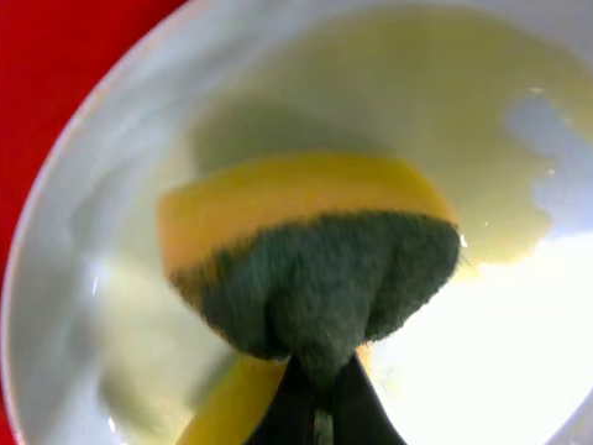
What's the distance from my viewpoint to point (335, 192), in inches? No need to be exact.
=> Depth: 4 inches.
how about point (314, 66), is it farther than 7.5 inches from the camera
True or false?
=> False.
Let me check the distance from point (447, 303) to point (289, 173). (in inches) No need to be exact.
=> Looks like 2 inches.
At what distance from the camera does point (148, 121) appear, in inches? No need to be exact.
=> Point (148, 121) sits about 3 inches away.
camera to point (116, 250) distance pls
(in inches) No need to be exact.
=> It's 4 inches away.
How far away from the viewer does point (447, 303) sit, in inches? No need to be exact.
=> Maybe 4 inches.
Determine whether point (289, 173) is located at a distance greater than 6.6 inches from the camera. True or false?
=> False.
